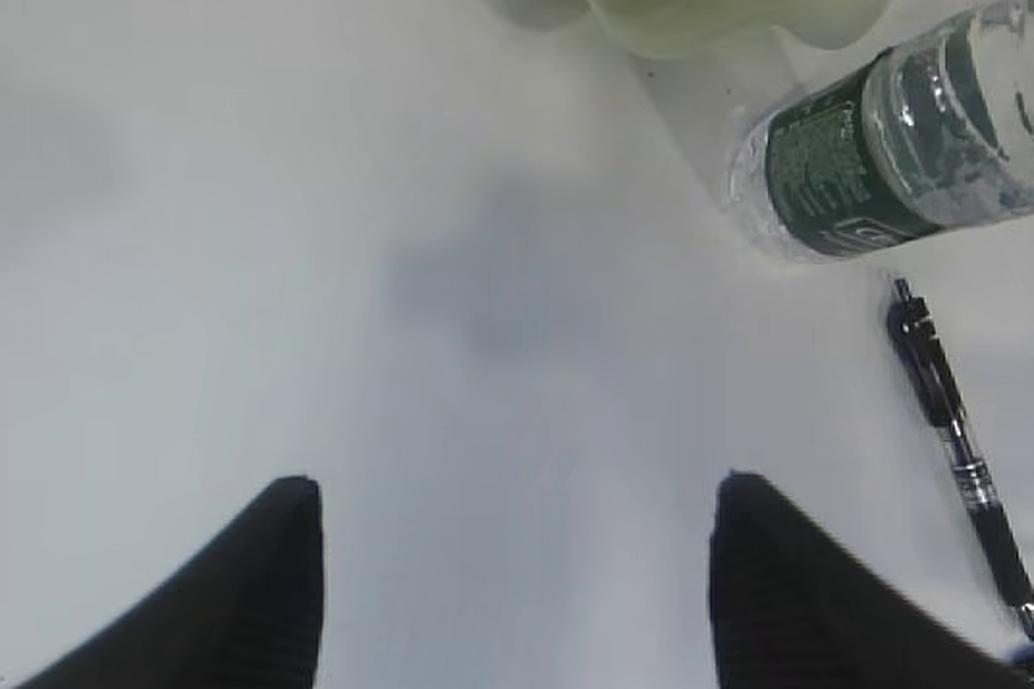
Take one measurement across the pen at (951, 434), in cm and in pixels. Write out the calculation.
Real size ~ 14.5 cm
Opposite edges: (895, 287), (1030, 640)
Size in pixels = sqrt((1030 - 895)**2 + (640 - 287)**2) = 378 px
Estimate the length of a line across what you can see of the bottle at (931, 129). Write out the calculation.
Real size ~ 5.6 cm
Opposite edges: (909, 41), (956, 229)
Size in pixels = sqrt((956 - 909)**2 + (229 - 41)**2) = 194 px
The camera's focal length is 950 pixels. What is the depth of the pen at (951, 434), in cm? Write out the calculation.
Distance from the camera = focal length * real size / size in pixels = 950 * 14.5 / 378 = 36.4 cm
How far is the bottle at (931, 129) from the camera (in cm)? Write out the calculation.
Distance from the camera = focal length * real size / size in pixels = 950 * 5.6 / 194 = 27.4 cm
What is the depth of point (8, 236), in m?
0.28
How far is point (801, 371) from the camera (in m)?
0.36
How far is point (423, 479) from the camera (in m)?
0.31
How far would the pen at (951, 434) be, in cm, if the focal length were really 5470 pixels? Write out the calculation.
Distance from the camera = focal length * real size / size in pixels = 5470 * 14.5 / 378 = 209.8 cm
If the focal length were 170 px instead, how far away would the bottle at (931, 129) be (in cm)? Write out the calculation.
Distance from the camera = focal length * real size / size in pixels = 170 * 5.6 / 194 = 4.9 cm
